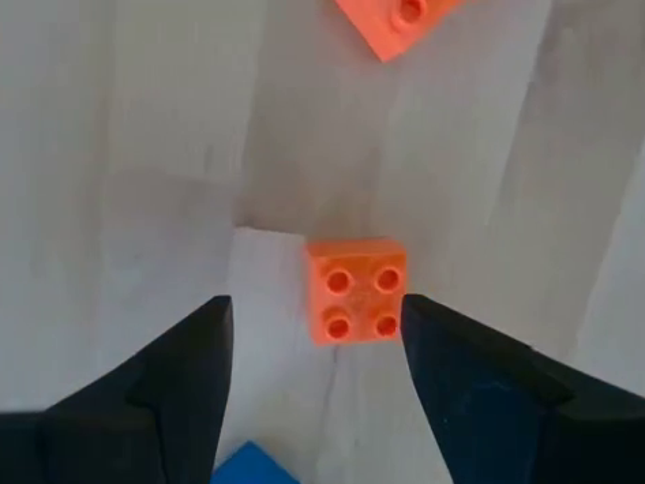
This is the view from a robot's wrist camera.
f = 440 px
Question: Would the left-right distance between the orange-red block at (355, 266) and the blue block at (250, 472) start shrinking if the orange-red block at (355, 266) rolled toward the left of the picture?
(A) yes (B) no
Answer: A

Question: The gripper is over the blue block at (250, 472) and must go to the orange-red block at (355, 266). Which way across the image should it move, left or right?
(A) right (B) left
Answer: A

